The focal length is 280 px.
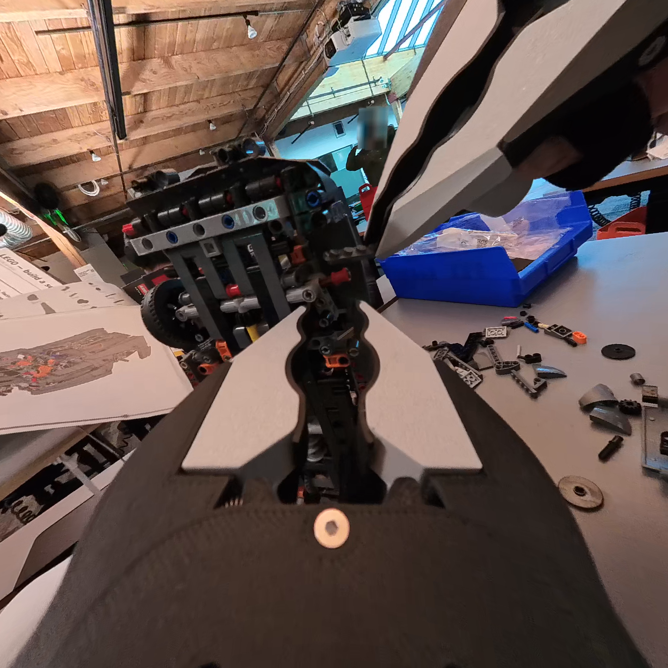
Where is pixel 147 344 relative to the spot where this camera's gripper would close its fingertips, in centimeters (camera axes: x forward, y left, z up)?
(20.0, 23.4, -2.9)

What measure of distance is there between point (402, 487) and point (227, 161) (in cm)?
12.8

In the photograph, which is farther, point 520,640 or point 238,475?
point 238,475

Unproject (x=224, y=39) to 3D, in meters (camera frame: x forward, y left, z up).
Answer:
(3.740, 1.456, 3.930)

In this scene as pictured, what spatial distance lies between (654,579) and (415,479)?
208mm

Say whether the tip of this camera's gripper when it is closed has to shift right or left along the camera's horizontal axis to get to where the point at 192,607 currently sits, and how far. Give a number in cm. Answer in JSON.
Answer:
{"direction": "left", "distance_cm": 2.1}

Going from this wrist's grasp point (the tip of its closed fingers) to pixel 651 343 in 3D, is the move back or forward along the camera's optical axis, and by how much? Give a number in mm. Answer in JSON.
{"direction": "forward", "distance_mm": 124}

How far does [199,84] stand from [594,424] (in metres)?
6.073

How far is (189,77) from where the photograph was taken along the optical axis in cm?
373.3

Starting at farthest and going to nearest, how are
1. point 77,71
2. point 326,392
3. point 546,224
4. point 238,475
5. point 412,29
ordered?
point 412,29
point 77,71
point 546,224
point 326,392
point 238,475

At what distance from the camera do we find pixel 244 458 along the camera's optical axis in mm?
64

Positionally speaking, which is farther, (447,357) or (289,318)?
(447,357)

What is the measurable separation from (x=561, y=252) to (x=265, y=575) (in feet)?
1.775

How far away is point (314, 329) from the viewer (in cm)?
14.4

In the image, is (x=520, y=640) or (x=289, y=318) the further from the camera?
(x=289, y=318)

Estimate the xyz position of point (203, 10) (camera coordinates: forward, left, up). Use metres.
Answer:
(3.140, 1.464, 3.627)

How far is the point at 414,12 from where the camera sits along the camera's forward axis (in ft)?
15.645

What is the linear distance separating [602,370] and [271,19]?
5.556 m

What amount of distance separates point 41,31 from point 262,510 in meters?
4.693

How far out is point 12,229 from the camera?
13.866 ft

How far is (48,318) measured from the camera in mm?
330

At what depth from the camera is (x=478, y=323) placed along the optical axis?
0.424 meters

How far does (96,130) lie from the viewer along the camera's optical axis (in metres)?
4.167

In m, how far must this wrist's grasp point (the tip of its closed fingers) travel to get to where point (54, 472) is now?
2.457

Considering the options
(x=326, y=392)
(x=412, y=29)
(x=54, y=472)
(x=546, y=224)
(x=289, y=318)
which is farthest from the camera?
(x=412, y=29)

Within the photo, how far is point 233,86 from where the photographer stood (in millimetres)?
4756

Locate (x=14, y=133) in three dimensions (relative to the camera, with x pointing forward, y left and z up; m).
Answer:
(3.638, 4.144, 2.604)
